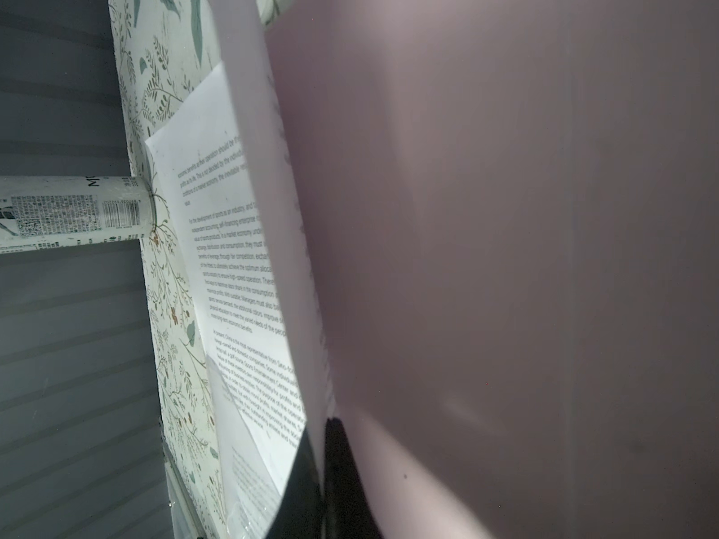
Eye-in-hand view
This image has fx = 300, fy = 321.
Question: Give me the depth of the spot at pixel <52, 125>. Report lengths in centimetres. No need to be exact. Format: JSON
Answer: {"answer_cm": 30}

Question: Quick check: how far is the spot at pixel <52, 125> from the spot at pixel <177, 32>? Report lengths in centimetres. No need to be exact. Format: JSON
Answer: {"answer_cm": 26}

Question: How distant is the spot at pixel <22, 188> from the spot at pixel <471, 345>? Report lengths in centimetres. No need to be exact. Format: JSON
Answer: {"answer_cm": 32}

